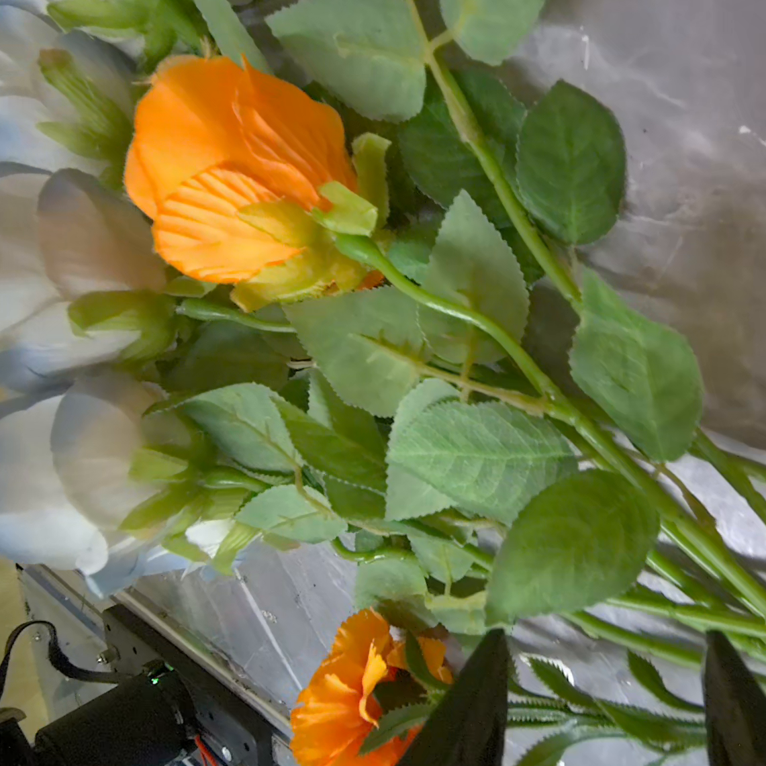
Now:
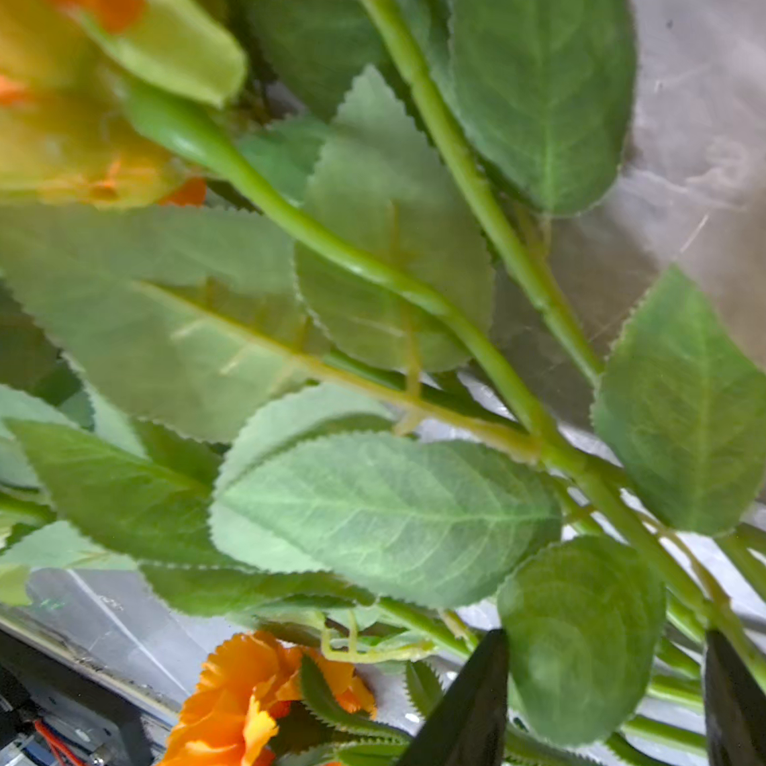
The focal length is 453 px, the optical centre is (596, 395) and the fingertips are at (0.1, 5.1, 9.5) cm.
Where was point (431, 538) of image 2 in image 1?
[495, 472]
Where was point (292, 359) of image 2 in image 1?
[416, 366]
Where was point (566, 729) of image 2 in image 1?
[576, 597]
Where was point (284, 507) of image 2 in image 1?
[419, 458]
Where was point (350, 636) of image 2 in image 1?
[445, 591]
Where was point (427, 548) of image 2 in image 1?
[495, 479]
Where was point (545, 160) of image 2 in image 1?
[571, 213]
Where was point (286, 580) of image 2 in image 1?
[408, 532]
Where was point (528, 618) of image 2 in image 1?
[552, 517]
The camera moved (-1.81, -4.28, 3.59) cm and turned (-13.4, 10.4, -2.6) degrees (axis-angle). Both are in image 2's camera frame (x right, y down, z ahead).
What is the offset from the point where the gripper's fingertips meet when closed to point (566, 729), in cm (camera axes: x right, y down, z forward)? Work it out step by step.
In image 1: (576, 597)
Lens distortion: small
With the camera's turn undone = (576, 597) rotated by (13.4, -10.4, 2.6) degrees = (490, 480)
Parallax in y = 480 - 729 = -249 px
Pixels from centre = 480 - 395 = 85 px
Depth = (focal length * move down - pixels from centre * move ahead) / parallax = (453 * (-4.28) - 85 * 3.59) / (-249) = (-1938.84 - 305.15) / (-249) = -2243.99 / (-249) = 9.0 cm
Right of the camera ~ -0.6 cm
Down from the camera ~ 6.2 cm
Offset = (right, down, depth) - fingertips = (-0.6, 6.2, 9.0) - (0.1, 5.1, 9.5) = (-0.7, 1.1, -0.5) cm
Between the fingers? yes
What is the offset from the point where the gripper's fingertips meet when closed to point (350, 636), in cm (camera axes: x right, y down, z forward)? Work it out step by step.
In image 1: (445, 591)
Lens distortion: small
With the camera's turn undone = (445, 591) rotated by (13.4, -10.4, 2.6) degrees = (354, 476)
Parallax in y = 476 - 636 = -160 px
Pixels from centre = 476 - 395 = 81 px
Depth = (focal length * move down - pixels from centre * move ahead) / parallax = (453 * (-4.28) - 81 * 3.59) / (-160) = (-1938.84 - 290.79) / (-160) = -2229.63 / (-160) = 13.9 cm
Right of the camera ~ -7.6 cm
Down from the camera ~ 6.9 cm
Offset = (right, down, depth) - fingertips = (-7.6, 6.9, 13.9) - (0.1, 5.1, 9.5) = (-7.7, 1.8, 4.4) cm
Between the fingers? no
